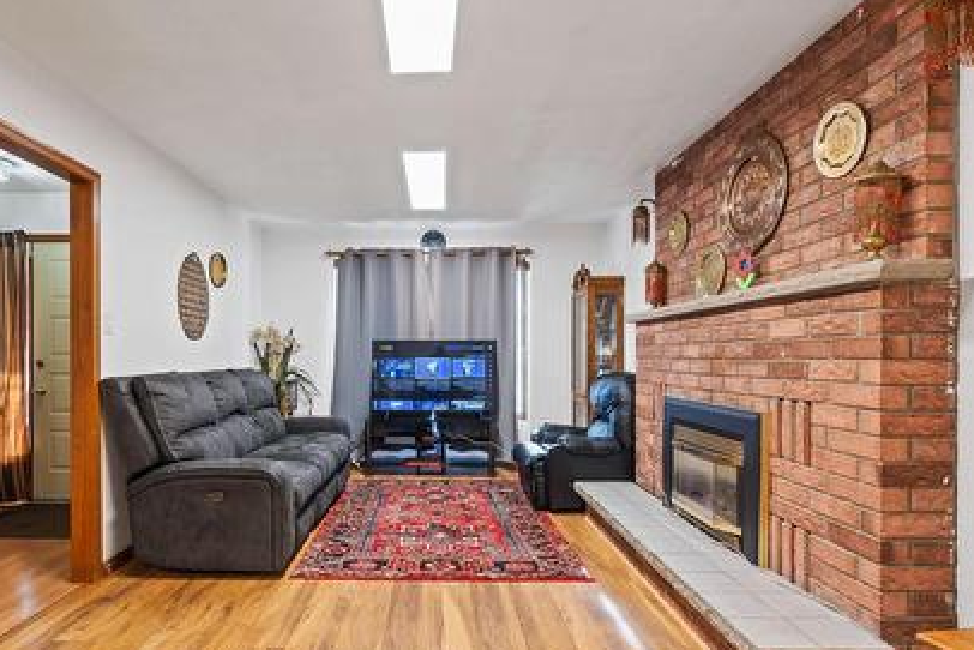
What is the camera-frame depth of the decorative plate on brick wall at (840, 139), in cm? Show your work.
Edges: (840, 101), (840, 178)
Actual size across the view ≈ 30.5 cm
Size in the image = 178 − 101 = 77 px
Focal length ≈ 540 px
Distance = focal length × actual size ÷ size in the image = 540 × 30.5 ÷ 77 = 213.9 cm
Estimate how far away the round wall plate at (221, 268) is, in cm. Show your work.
Edges: (220, 252), (220, 288)
Actual size across the view ≈ 31.5 cm
Size in the image = 288 − 252 = 36 px
Distance = focal length × actual size ÷ size in the image = 540 × 31.5 ÷ 36 = 472.5 cm
